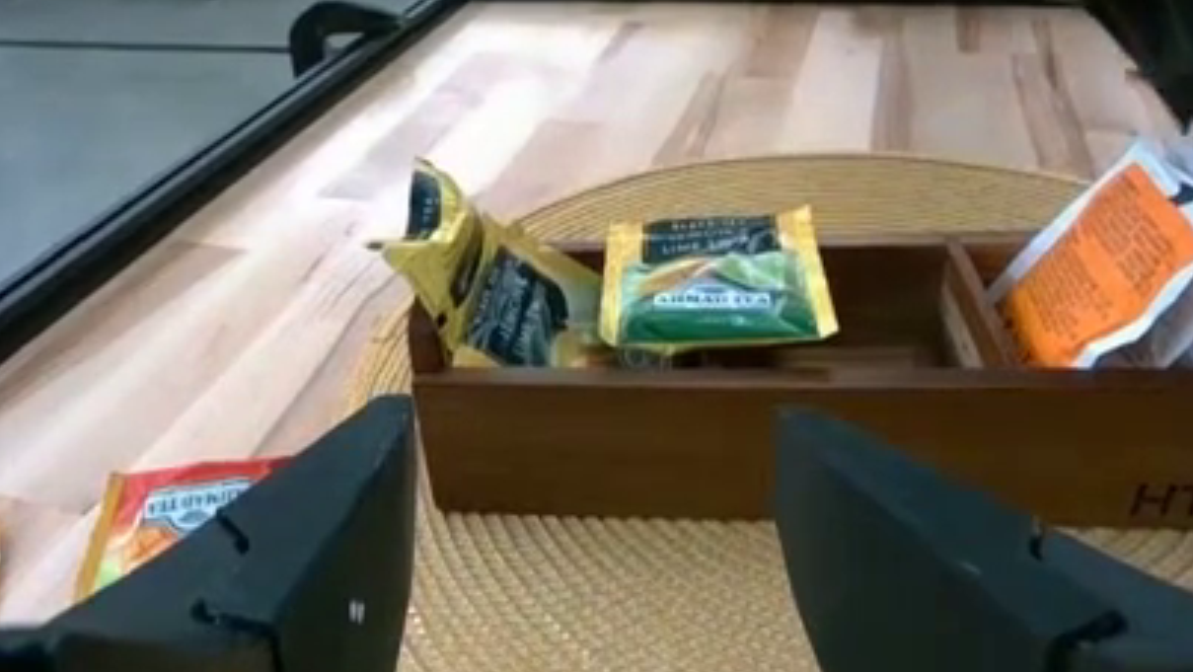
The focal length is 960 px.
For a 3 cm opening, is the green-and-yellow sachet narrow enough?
no
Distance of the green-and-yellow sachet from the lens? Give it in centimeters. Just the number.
27.3
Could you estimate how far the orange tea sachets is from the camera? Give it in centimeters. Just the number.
24.0
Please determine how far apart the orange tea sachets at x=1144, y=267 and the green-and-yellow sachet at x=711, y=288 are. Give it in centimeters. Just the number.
10.8
